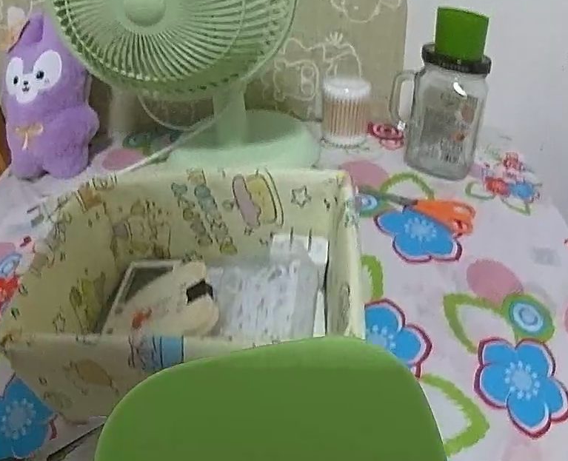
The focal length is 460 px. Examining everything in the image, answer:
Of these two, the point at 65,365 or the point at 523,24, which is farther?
the point at 523,24

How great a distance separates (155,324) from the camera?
26.9 cm

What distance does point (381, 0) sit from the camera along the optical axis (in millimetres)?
507

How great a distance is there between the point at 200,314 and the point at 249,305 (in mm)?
37

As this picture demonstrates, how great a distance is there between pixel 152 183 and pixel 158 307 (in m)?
0.095

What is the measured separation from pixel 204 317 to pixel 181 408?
15.0 cm

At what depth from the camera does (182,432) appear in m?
0.103

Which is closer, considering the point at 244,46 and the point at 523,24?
the point at 244,46

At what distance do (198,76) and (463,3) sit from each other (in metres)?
0.355

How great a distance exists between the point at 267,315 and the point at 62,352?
123mm

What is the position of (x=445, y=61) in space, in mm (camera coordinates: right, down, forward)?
(155, -176, 413)

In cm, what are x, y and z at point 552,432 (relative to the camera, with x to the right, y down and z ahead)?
(18.8, 12.6, 25.2)

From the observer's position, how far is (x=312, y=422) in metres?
0.105

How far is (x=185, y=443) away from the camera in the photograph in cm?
10.1

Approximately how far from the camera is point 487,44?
527 mm

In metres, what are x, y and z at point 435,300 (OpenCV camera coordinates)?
(0.121, 0.052, 0.348)

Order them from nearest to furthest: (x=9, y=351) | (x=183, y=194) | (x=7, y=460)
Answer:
(x=7, y=460) < (x=9, y=351) < (x=183, y=194)

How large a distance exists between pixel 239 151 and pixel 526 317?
0.332 m

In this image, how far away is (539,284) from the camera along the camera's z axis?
363 mm

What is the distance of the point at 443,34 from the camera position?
40.9 cm

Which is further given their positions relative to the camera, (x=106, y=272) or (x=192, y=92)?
(x=192, y=92)

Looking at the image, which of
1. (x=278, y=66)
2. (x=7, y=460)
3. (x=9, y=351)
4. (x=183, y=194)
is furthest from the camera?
(x=278, y=66)

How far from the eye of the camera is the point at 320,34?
0.541 m
